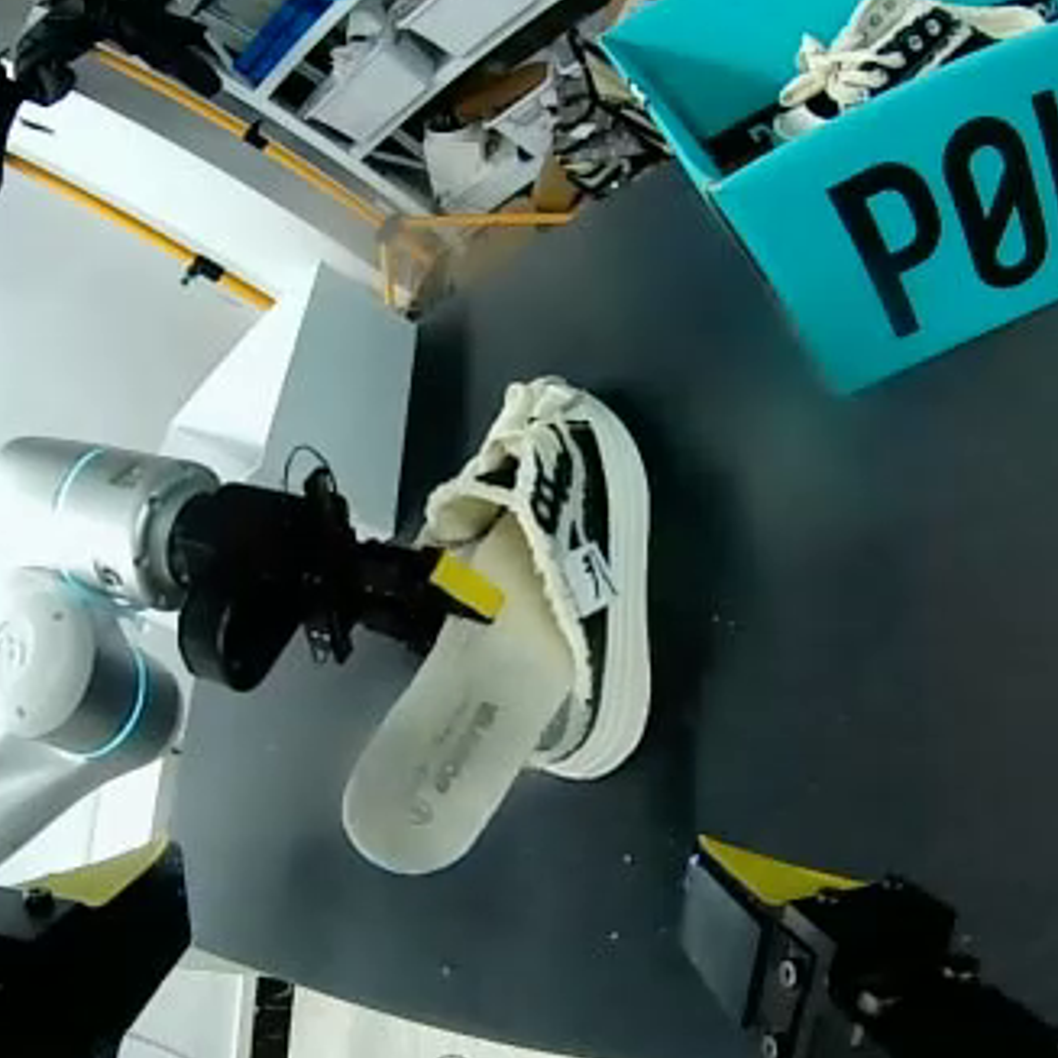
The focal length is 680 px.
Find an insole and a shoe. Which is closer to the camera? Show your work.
Insole: pixel (461, 732), depth: about 31.1 cm
Shoe: pixel (554, 467), depth: about 37.5 cm
Depths: 31.1 < 37.5
Answer: insole
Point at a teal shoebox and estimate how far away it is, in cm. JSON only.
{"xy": [878, 198], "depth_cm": 20.4}
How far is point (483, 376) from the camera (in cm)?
58.9
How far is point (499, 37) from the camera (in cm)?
159.7
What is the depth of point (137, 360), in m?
1.796
